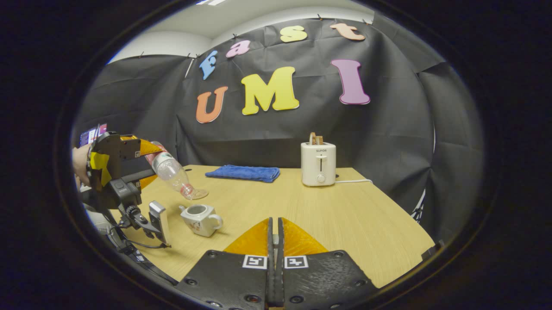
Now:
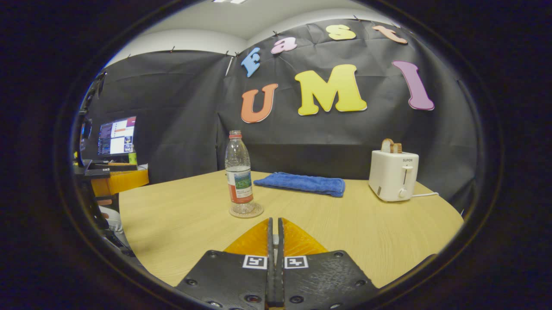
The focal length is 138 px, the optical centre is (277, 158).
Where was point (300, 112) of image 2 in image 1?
[243, 112]
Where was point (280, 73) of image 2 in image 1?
[230, 76]
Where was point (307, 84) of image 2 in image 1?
[250, 86]
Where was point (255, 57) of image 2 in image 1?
[212, 60]
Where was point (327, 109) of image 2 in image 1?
[265, 109]
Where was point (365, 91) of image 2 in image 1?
[299, 90]
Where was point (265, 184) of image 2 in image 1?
[213, 175]
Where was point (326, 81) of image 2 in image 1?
[266, 83]
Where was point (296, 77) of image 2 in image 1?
[242, 81]
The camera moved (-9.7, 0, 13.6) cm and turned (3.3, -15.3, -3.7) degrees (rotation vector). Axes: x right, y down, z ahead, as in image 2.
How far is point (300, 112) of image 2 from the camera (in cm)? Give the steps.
Match in image 1: (243, 112)
Lens distortion: too large to triangulate
Depth by eye ≈ 70.8 cm
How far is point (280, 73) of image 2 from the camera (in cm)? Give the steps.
Match in image 1: (230, 76)
Lens distortion: too large to triangulate
Depth by eye ≈ 77.3 cm
